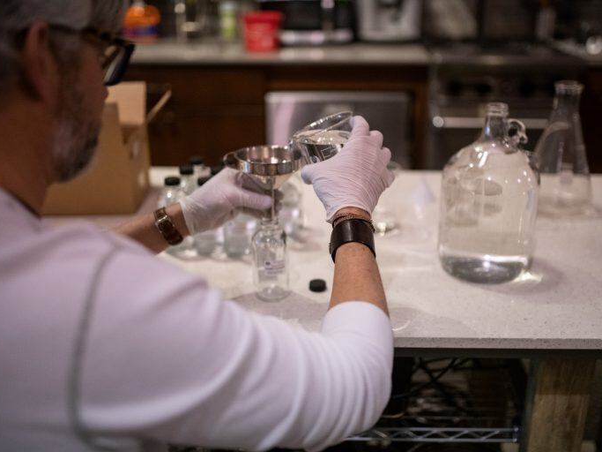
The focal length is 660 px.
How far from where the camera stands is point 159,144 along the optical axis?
350 centimetres

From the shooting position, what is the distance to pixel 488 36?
389 cm

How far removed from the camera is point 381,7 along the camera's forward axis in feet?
11.9

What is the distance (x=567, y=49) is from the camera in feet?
11.5

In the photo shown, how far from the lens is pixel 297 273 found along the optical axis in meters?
1.37

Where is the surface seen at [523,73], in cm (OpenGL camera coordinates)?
(110, 75, -323)

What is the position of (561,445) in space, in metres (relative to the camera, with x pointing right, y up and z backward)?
(0.49, -0.41, -1.24)

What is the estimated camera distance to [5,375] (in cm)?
65

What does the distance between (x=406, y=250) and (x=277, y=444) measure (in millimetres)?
781

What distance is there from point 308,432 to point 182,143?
2885mm

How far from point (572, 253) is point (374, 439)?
0.59 metres

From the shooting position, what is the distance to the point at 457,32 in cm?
391

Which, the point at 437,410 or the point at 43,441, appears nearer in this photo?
the point at 43,441

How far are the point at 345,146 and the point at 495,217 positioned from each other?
466 millimetres

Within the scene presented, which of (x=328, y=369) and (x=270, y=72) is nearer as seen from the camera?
(x=328, y=369)

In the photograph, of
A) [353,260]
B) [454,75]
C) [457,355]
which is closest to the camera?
[353,260]

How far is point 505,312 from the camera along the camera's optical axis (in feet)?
3.94

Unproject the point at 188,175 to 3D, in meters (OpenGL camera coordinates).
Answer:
(-0.26, 0.12, -1.54)

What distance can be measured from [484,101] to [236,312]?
2.81 meters

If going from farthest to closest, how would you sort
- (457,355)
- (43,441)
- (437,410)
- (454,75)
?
(454,75) > (437,410) > (457,355) > (43,441)

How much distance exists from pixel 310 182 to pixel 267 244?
0.20 metres

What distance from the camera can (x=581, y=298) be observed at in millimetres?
1243
